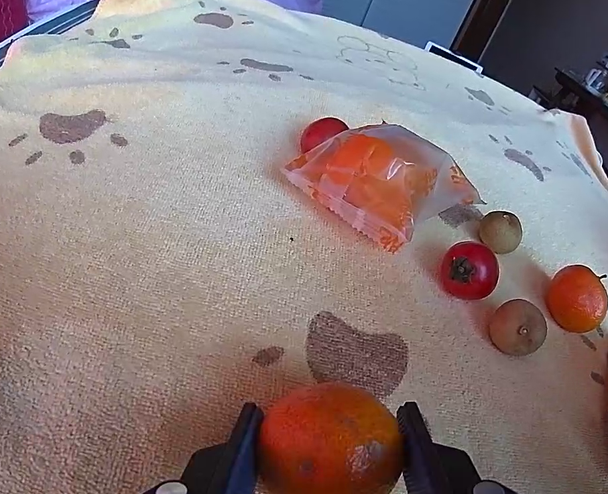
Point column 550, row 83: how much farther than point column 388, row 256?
303.0 centimeters
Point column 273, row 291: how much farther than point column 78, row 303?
3.0 centimeters
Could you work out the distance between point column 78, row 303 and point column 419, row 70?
44.2 centimeters
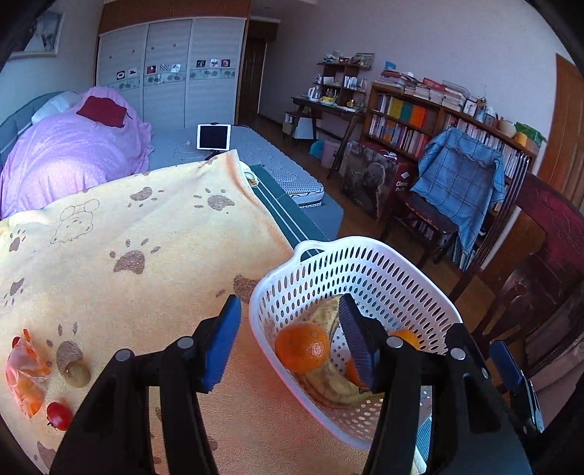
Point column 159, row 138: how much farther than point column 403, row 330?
152.4 centimeters
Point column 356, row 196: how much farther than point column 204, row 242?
162.2 centimeters
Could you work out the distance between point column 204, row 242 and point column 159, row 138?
207.8 centimeters
